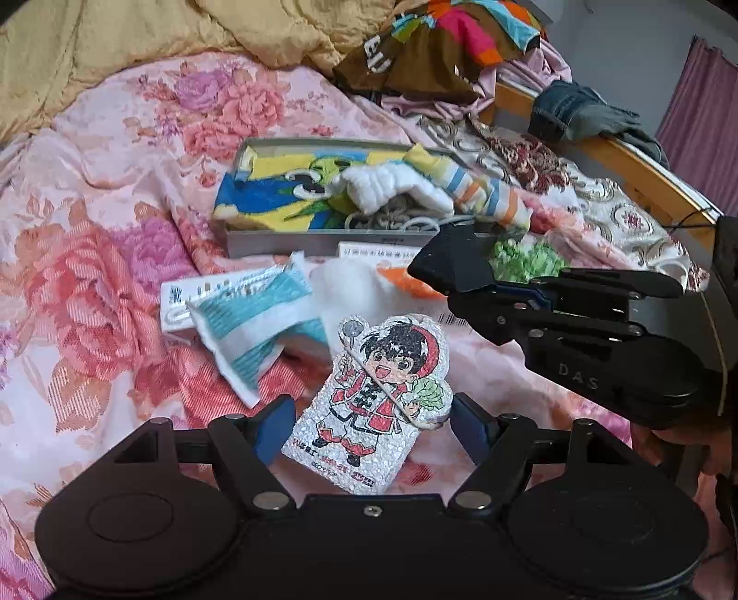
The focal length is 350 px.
<question>How far is pixel [168, 345] away from pixel [639, 514]? (Unit: inches)</question>
<answer>Close to 10.1 in.</answer>
<question>How far is pixel [133, 242] away from pixel [418, 246]? (Unit: inches)</question>
<answer>Close to 11.7 in.</answer>
<question>How far is pixel [473, 304] away from pixel [336, 310]? (Unit: inches)</question>
<answer>Close to 4.3 in.</answer>
